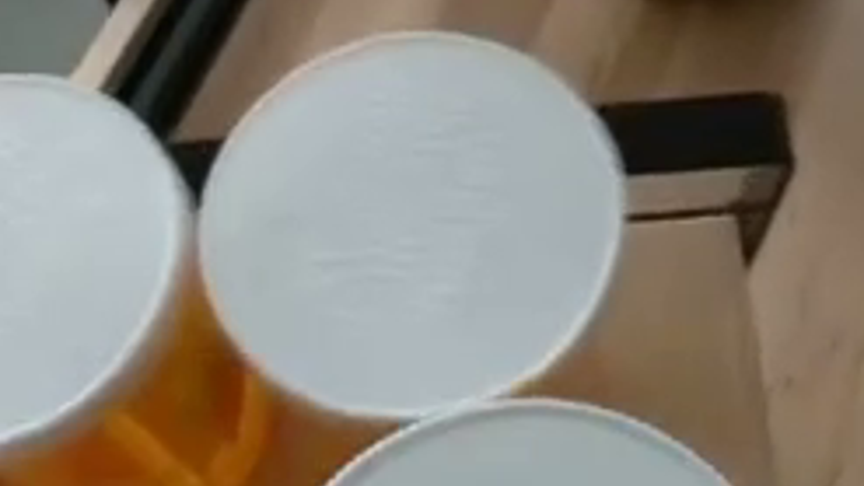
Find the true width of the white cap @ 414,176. Just about 4 centimeters.
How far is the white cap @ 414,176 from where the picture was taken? 11 centimeters, roughly.
